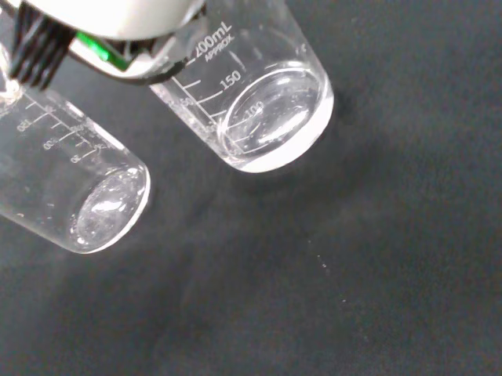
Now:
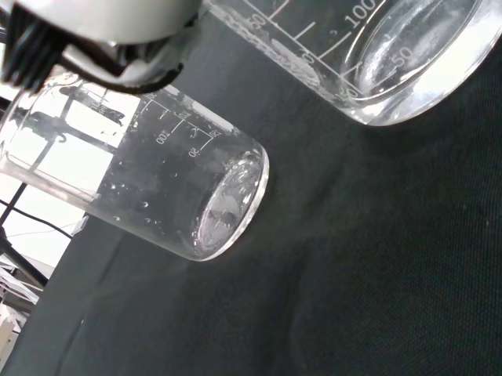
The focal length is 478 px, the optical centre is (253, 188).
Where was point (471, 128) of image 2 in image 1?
[302, 185]
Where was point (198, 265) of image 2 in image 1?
[79, 257]
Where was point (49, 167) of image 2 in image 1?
out of view
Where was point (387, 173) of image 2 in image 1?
[250, 204]
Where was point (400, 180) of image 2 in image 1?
[259, 210]
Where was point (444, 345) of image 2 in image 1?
[284, 308]
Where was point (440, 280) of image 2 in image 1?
[283, 272]
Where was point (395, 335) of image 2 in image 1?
[256, 304]
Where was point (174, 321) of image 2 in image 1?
[56, 302]
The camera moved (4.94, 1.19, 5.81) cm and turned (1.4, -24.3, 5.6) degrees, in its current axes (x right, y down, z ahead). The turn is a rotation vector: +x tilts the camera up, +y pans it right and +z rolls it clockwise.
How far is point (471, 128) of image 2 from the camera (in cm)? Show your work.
Match in image 1: (302, 185)
Lens distortion: small
Without the rotation = (302, 185) rotated by (-1.4, 24.3, -5.6) degrees = (530, 181)
Disparity in x = 530 - 471 = 59 px
Pixels from centre = 530 - 253 = 277 px
Depth = (focal length * move right - pixels from centre * move ahead) / disparity = (478 * 4.94 - 277 * 5.81) / 59 = (2361.32 - 1609.37) / 59 = 751.95 / 59 = 12.7 cm
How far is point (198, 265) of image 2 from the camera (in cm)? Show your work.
Match in image 1: (79, 257)
Lens distortion: small
Without the rotation = (79, 257) rotated by (-1.4, 24.3, -5.6) degrees = (296, 271)
Disparity in x = 296 - 198 = 98 px
Pixels from centre = 296 - 253 = 43 px
Depth = (focal length * move right - pixels from centre * move ahead) / disparity = (478 * 4.94 - 43 * 5.81) / 98 = (2361.32 - 249.83) / 98 = 2111.49 / 98 = 21.5 cm
